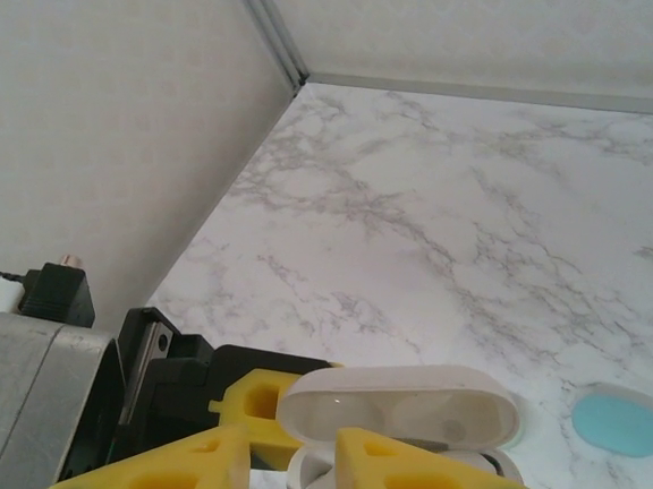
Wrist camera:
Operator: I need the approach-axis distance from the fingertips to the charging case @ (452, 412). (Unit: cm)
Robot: 1.8 centimetres
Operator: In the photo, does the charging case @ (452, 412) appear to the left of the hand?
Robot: No
